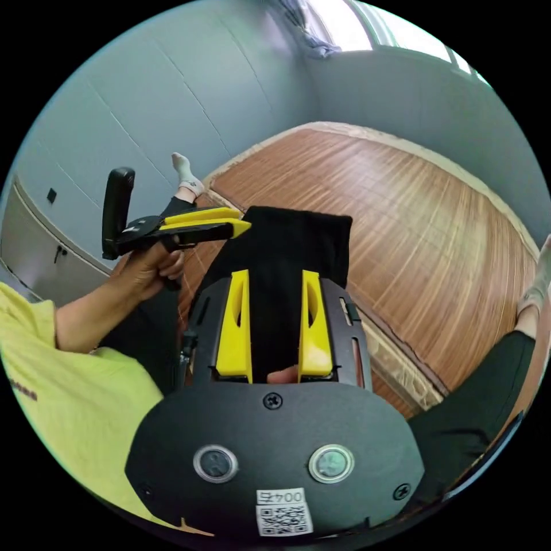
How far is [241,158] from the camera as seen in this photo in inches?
22.77

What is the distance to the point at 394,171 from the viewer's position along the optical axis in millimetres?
311

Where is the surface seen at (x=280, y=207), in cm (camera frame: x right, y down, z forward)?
(1.0, -17.5, 36.6)

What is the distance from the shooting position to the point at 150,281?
0.185 meters

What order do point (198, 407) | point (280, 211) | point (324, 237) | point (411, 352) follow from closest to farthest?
point (198, 407), point (411, 352), point (324, 237), point (280, 211)

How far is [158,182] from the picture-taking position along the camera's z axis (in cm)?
82.2

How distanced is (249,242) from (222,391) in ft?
0.979

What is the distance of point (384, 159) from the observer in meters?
0.343

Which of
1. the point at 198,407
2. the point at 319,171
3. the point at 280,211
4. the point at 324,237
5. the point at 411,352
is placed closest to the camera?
the point at 198,407

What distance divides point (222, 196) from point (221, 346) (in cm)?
54.8

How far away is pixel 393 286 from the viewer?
0.210m

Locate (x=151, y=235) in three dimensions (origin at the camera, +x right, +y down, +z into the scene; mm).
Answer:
(-147, -52, 150)

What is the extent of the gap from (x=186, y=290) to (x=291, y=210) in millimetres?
307

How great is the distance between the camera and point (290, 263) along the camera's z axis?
26.5 cm

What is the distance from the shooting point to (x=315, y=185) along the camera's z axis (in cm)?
36.7

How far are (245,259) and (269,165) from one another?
0.422 metres

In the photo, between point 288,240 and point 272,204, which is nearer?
point 288,240

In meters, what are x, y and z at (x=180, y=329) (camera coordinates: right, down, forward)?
(-0.220, 0.114, 0.316)

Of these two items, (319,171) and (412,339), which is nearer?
(412,339)

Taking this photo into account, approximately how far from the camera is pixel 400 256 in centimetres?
22.5

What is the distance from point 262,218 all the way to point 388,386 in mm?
382

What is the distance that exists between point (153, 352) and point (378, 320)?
404 millimetres

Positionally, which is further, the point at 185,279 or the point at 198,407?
the point at 185,279
